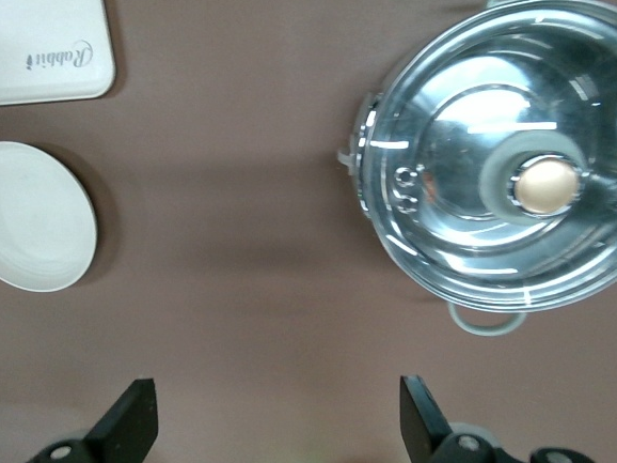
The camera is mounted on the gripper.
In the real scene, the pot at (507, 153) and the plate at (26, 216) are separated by 0.57 meters, point to point.
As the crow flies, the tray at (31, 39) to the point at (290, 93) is 0.31 meters.
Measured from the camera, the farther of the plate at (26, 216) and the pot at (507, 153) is the plate.
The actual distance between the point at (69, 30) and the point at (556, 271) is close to 0.56 meters.
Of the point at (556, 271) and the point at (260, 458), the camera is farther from the point at (260, 458).
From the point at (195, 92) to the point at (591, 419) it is 0.63 meters.
